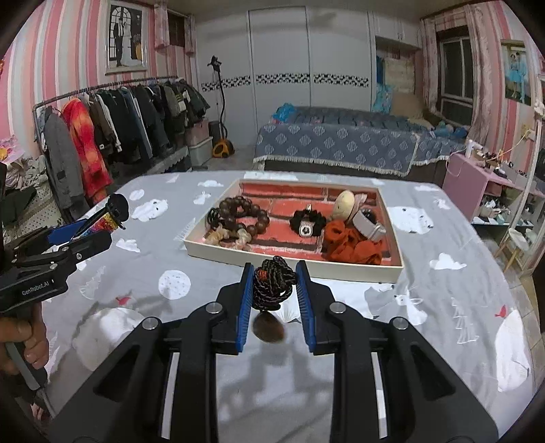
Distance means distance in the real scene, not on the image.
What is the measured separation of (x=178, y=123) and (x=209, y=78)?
162.6 centimetres

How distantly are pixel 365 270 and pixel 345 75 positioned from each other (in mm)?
3488

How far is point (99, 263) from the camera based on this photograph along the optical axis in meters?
0.31

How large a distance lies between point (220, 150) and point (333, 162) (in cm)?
217.7

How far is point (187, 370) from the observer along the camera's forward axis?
46 millimetres

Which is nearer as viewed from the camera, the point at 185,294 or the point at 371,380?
the point at 371,380

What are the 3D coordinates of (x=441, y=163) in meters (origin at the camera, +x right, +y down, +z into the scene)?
(1.449, -0.454, 1.324)

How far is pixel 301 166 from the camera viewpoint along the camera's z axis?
1575mm

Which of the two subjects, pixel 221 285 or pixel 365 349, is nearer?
pixel 365 349

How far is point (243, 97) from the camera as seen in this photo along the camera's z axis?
311.6 cm

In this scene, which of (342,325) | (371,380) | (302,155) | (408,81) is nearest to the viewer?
(371,380)

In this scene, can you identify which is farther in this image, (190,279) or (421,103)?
(421,103)

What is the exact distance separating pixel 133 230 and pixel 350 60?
3.60m

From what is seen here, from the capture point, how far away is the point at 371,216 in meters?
0.32

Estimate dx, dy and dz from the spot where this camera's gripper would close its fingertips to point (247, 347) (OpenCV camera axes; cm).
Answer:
(-2.9, 10.6, 6.9)

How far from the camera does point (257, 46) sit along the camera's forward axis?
2576 millimetres

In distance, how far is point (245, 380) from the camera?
16.3cm

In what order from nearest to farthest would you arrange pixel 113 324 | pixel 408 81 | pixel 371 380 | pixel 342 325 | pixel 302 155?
pixel 371 380, pixel 342 325, pixel 113 324, pixel 302 155, pixel 408 81

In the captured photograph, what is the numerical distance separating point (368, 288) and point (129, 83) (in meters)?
2.35

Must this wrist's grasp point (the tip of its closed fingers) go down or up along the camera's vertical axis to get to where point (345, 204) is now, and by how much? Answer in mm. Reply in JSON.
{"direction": "up", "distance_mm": 56}

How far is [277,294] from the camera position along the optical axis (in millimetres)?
111

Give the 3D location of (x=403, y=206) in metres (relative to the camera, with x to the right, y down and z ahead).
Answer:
(0.292, -0.023, 0.404)

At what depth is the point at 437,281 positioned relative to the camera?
0.23 meters

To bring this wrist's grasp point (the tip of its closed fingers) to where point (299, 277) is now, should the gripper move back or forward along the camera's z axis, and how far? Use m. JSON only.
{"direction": "back", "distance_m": 0.020}

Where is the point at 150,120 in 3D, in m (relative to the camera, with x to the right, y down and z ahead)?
(-1.116, -0.877, 1.542)

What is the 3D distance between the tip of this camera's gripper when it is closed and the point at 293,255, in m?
0.19

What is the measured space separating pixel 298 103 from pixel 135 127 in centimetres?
254.3
